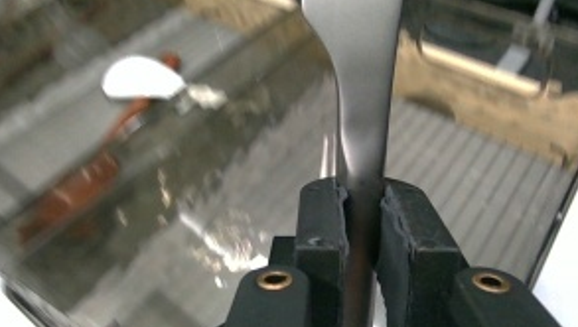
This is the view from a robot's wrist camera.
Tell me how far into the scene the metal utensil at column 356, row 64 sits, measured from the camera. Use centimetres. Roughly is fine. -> 9 cm from the camera.
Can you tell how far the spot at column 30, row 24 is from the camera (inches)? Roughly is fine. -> 12 in or so.
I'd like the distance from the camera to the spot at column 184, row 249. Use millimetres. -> About 237 mm.
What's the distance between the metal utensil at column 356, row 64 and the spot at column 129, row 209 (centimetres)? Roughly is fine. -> Straight line: 14 cm.
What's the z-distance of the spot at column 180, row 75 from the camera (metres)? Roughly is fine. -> 0.35 m, roughly.
